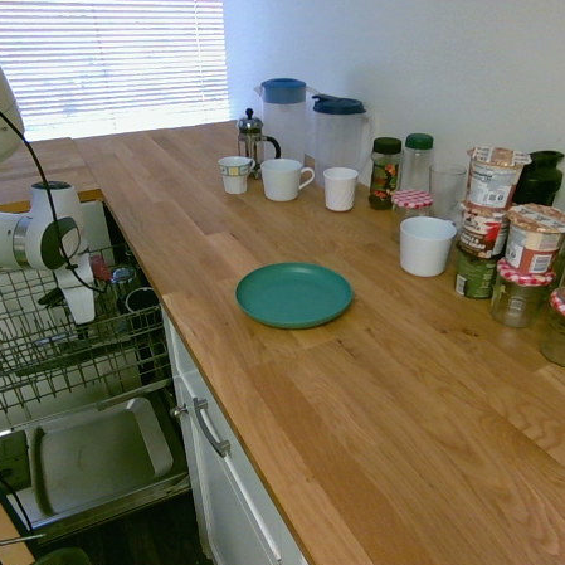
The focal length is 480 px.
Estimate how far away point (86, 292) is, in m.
0.93
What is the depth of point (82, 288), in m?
0.93
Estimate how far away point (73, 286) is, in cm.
92.1
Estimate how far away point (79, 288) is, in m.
0.93
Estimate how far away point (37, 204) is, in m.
0.84
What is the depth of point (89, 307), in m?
0.95
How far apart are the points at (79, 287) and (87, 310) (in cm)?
4.7
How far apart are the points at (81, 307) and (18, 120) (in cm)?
37.4
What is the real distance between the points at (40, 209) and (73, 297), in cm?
17.4
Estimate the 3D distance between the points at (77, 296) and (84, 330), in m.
0.16
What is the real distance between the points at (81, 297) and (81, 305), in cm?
1.5
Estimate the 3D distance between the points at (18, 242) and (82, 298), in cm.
16.3
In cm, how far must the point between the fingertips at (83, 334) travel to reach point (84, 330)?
2.3
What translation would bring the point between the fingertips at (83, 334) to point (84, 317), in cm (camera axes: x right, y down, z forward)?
5.9, -4.1, -12.9
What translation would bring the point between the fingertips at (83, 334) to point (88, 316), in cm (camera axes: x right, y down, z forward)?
6.5, -4.3, -12.7
